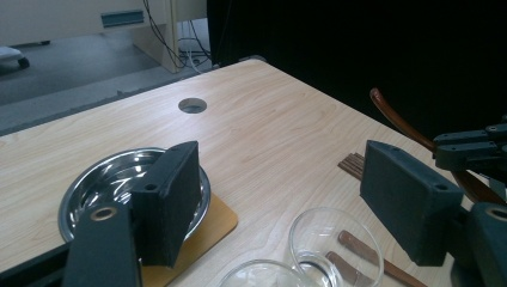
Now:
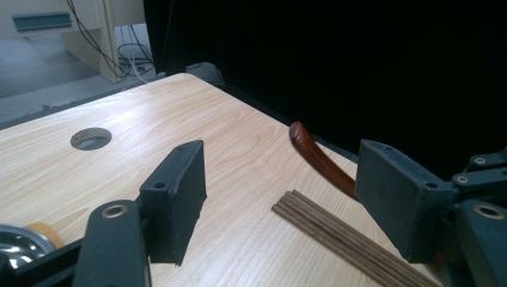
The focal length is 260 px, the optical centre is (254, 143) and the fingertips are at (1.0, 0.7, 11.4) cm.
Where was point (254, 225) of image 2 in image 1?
[324, 175]
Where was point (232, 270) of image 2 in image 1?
[310, 203]
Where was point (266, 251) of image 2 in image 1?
[335, 193]
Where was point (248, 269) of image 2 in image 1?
[323, 203]
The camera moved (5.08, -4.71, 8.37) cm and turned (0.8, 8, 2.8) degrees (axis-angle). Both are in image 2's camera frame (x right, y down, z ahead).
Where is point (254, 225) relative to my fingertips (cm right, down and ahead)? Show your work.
Match in image 1: (324, 175)
Lens distortion: small
Corrected for the turn = (324, 175) rotated by (-0.8, -8, -2.8) degrees = (288, 175)
Parallax in y = 175 − 225 = -50 px
Pixels from centre = 175 − 143 = 32 px
Depth = (focal length × move down − pixels from centre × move ahead) ÷ parallax = (260 × (-4.71) − 32 × 8.37) ÷ (-50) = (-1224.6 − 267.84) ÷ (-50) = -1492.44 ÷ (-50) = 29.8 cm
Right of the camera = (x − centre x) × depth ÷ focal length = (254 − 254) × 29.8 ÷ 260 = 0.0 cm
Down from the camera = (y − centre y) × depth ÷ focal length = (225 − 143) × 29.8 ÷ 260 = 9.4 cm
From the fingertips = (right, down, depth) − fingertips = (0.0, 9.4, 29.8) − (1.0, 0.7, 11.4) = (-1.0, 8.7, 18.4) cm
Between the fingers? no
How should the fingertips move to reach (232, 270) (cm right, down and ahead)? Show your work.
Match in image 1: (310, 203)
Lens distortion: small
Corrected for the turn = (310, 203) rotated by (-0.8, -8, -2.8) degrees = (276, 204)
Parallax in y = 204 − 270 = -66 px
Pixels from centre = 204 − 143 = 61 px
Depth = (focal length × move down − pixels from centre × move ahead) ÷ parallax = (260 × (-4.71) − 61 × 8.37) ÷ (-66) = (-1224.6 − 510.57) ÷ (-66) = -1735.17 ÷ (-66) = 26.3 cm
Right of the camera = (x − centre x) × depth ÷ focal length = (232 − 254) × 26.3 ÷ 260 = -2.2 cm
Down from the camera = (y − centre y) × depth ÷ focal length = (270 − 143) × 26.3 ÷ 260 = 12.8 cm
From the fingertips = (right, down, depth) − fingertips = (-2.2, 12.8, 26.3) − (1.0, 0.7, 11.4) = (-3.2, 12.1, 14.9) cm
Between the fingers? no
